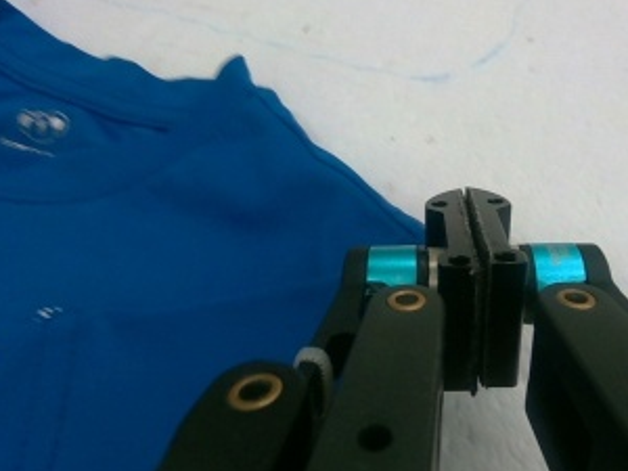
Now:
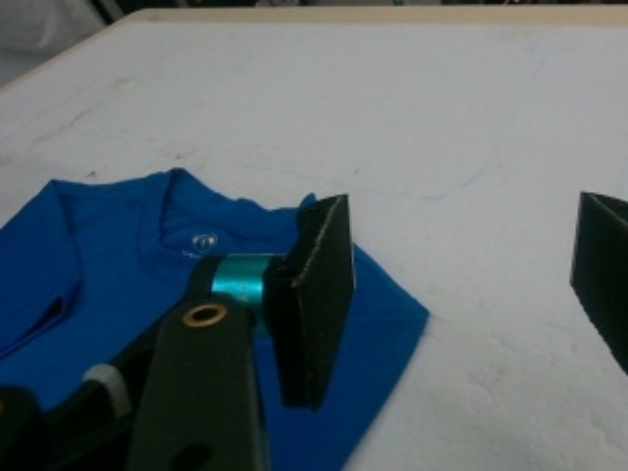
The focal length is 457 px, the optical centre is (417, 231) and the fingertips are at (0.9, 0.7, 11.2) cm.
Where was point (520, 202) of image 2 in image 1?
[564, 94]
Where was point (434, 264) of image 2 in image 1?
[444, 182]
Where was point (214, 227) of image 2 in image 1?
[62, 101]
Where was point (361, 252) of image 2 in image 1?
[332, 157]
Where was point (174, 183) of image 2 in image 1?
out of view
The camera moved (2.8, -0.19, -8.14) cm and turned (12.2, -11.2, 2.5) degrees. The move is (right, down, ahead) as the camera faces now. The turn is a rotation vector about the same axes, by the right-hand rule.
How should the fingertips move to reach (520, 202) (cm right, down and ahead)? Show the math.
In image 1: (564, 94)
Lens distortion: small
With the camera's turn undone = (564, 94) rotated by (-12.2, 11.2, -2.5) degrees = (657, 180)
Parallax in x = 657 − 520 = 137 px
Pixels from centre = 657 − 417 = 240 px
Depth = (focal length × move right − pixels from centre × move ahead) / parallax = (457 × 2.8 − 240 × (-8.14)) / 137 = (1279.6 − (-1953.6)) / 137 = 3233.2 / 137 = 23.6 cm
Right of the camera = (x − centre x) × depth / focal length = (520 − 417) × 23.6 / 457 = 5.3 cm
Down from the camera = (y − centre y) × depth / focal length = (202 − 231) × 23.6 / 457 = -1.5 cm
Offset = (right, down, depth) − fingertips = (5.3, -1.5, 23.6) − (0.9, 0.7, 11.2) = (4.4, -2.2, 12.4) cm
Is that point where the fingertips would close? no
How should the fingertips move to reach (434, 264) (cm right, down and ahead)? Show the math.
In image 1: (444, 182)
Lens distortion: small
With the camera's turn undone = (444, 182) rotated by (-12.2, 11.2, -2.5) degrees = (536, 277)
Parallax in x = 536 − 434 = 102 px
Pixels from centre = 536 − 417 = 119 px
Depth = (focal length × move right − pixels from centre × move ahead) / parallax = (457 × 2.8 − 119 × (-8.14)) / 102 = (1279.6 − (-968.66)) / 102 = 2248.26 / 102 = 22.0 cm
Right of the camera = (x − centre x) × depth / focal length = (434 − 417) × 22.0 / 457 = 0.8 cm
Down from the camera = (y − centre y) × depth / focal length = (264 − 231) × 22.0 / 457 = 1.6 cm
Offset = (right, down, depth) − fingertips = (0.8, 1.6, 22.0) − (0.9, 0.7, 11.2) = (-0.1, 0.9, 10.8) cm
Is that point where the fingertips would close? no
